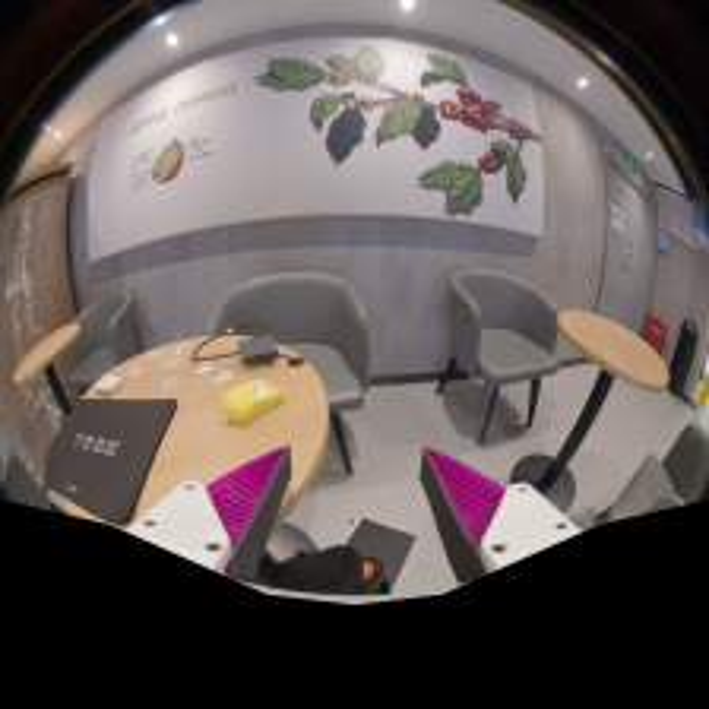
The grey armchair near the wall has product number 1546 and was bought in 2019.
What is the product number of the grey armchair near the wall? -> The armchair's product number is 1546.
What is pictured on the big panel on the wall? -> A leafy branch with red berries
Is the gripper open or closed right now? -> Open
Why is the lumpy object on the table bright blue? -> It's yellow, not blue.
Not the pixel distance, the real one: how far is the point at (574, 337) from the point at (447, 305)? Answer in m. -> 0.99
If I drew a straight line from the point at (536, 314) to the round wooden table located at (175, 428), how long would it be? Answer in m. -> 1.67
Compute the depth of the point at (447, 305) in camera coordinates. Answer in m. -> 1.59
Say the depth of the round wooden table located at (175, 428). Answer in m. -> 0.34
